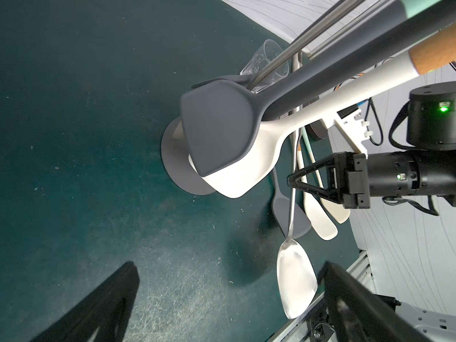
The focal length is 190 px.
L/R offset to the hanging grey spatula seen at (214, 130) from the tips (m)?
0.018 metres left

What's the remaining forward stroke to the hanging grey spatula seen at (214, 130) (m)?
about 0.139 metres

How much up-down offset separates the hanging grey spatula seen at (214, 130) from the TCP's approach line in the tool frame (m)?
0.026 metres up

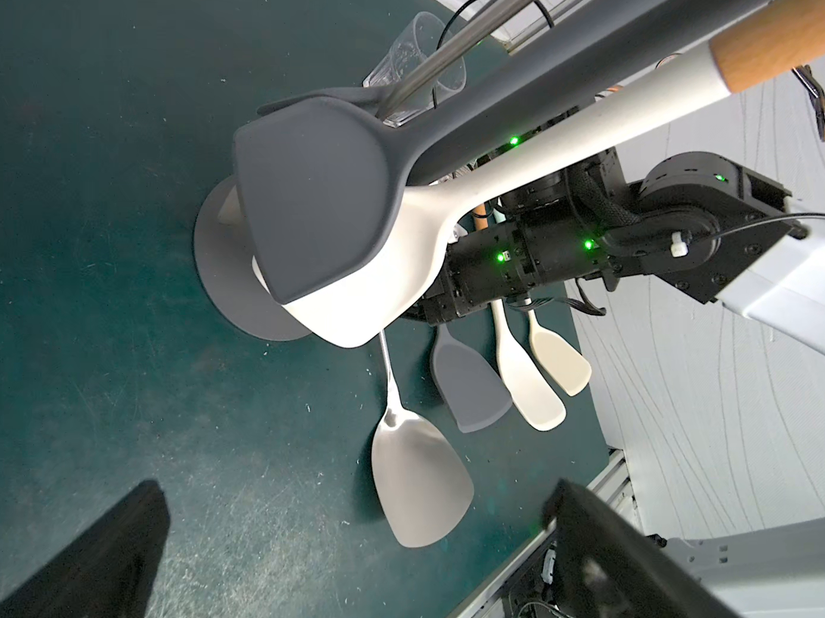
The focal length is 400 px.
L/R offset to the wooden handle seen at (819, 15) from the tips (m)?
0.113 metres right

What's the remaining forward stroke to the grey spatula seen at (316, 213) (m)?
about 0.131 metres

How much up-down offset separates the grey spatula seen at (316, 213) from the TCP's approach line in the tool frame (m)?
0.025 metres up

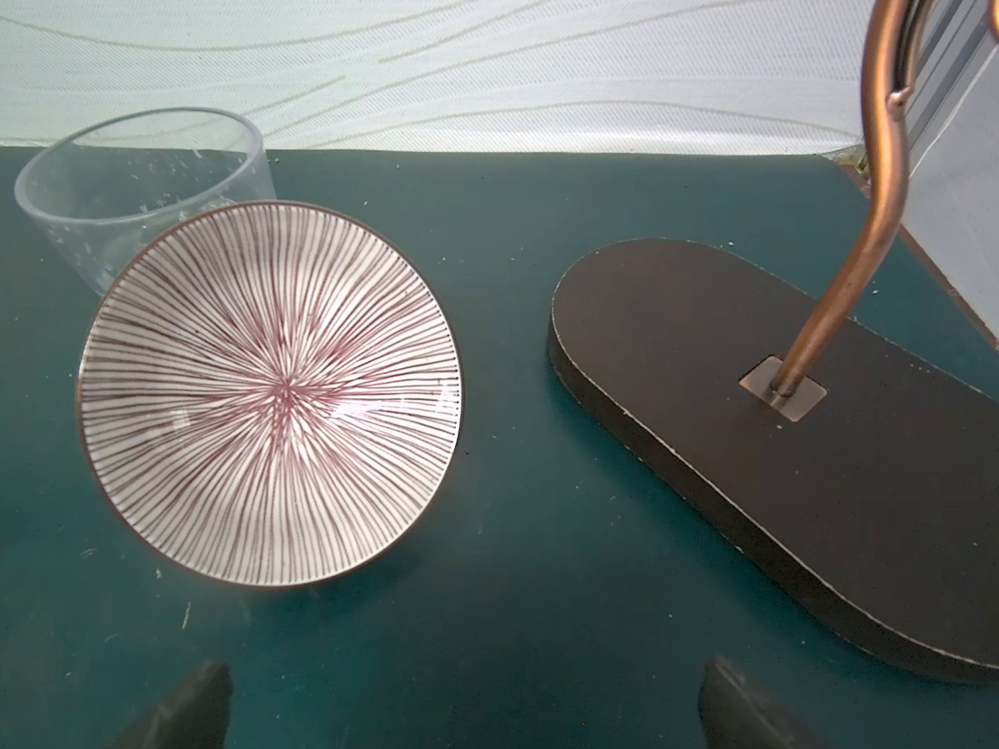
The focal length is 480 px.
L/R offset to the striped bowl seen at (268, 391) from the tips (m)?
0.067 metres left

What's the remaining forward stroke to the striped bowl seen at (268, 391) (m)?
about 0.088 metres

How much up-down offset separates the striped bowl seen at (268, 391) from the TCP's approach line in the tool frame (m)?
0.021 metres up

